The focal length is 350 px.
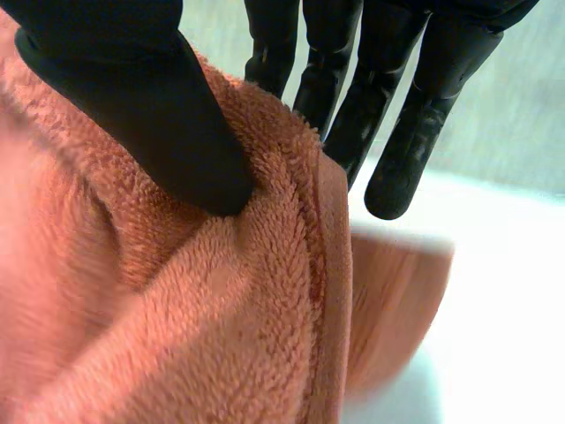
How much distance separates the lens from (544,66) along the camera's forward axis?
19.49 inches

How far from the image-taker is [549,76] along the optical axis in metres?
0.49

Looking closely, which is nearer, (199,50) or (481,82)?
(481,82)

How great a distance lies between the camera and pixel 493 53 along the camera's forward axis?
516mm

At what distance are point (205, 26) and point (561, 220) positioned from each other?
28.31 inches

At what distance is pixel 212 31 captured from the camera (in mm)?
721

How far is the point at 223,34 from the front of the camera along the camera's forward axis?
0.71 metres

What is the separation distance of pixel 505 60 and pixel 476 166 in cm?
16.3

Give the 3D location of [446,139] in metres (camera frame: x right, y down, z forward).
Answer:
(0.280, -0.117, 0.581)

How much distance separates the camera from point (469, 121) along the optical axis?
55.8 cm

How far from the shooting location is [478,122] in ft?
1.81

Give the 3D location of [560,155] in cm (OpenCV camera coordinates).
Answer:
(42.1, -8.1, 51.7)

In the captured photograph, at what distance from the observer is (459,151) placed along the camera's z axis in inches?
22.72

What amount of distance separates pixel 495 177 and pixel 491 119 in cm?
9.3

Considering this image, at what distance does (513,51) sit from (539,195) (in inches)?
8.80

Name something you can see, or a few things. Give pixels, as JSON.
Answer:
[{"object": "towel", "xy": [177, 309]}]
